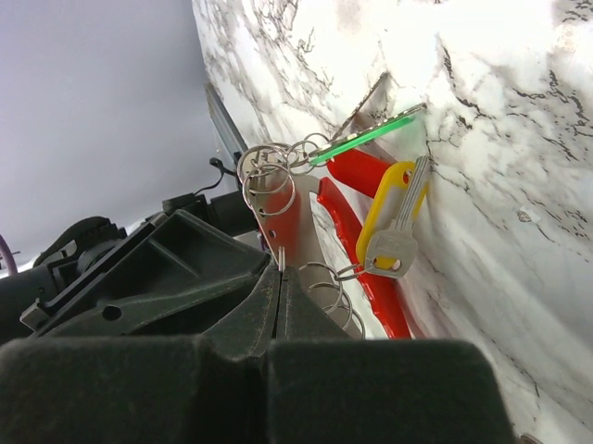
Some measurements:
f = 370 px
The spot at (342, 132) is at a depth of 21.3 cm.
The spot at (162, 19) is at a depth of 57.3 cm.
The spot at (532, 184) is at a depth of 10.8 cm.
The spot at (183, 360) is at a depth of 3.3 cm.
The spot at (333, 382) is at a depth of 3.1 cm.
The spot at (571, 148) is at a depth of 9.4 cm.
